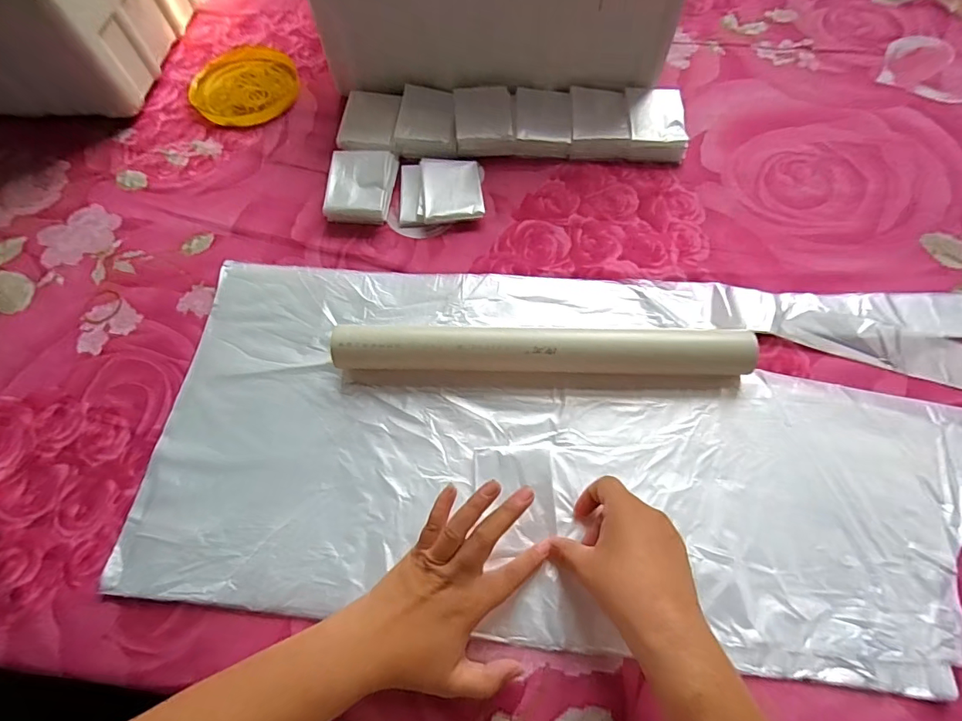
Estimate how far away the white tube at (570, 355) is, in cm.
41.9
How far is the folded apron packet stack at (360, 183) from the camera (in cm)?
52.6
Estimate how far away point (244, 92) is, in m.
0.616
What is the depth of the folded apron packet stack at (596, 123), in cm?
55.6
